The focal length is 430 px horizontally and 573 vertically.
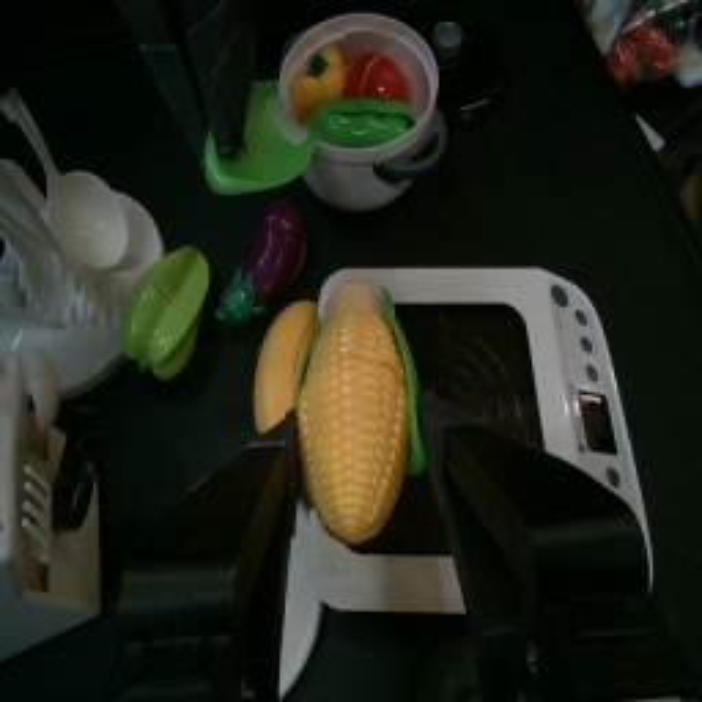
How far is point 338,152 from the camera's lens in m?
0.279

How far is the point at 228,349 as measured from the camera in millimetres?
290

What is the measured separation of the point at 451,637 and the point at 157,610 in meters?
0.194

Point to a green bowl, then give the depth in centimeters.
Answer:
(165,308), 26.1 centimeters

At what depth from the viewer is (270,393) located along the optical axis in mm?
243

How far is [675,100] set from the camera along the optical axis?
57.3 cm

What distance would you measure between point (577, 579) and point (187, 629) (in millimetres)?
65

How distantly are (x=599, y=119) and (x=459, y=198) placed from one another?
139 mm

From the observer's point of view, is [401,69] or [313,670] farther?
[401,69]

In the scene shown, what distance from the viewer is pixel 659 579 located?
0.235 meters

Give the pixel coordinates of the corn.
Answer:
[357,412]

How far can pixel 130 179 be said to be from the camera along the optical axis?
349 mm

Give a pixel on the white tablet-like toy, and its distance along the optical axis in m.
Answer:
(508,344), 0.248 m

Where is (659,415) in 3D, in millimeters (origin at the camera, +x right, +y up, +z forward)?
(192, -29, 266)

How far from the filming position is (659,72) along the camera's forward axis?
566mm

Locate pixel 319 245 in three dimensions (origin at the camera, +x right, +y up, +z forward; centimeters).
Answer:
(-2.4, 6.0, 31.9)

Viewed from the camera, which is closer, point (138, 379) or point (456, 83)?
point (138, 379)

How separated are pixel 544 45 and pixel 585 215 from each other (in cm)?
15.0

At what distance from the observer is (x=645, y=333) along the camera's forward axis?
285 millimetres
